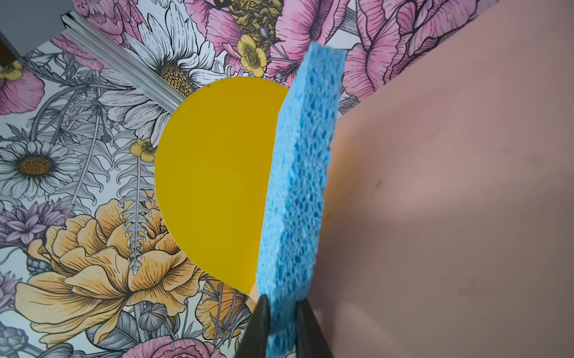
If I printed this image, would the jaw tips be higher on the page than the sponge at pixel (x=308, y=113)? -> no
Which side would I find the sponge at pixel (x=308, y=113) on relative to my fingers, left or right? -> right
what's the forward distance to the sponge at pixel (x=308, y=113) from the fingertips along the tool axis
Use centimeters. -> 2.3
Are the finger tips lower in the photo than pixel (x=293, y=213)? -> yes
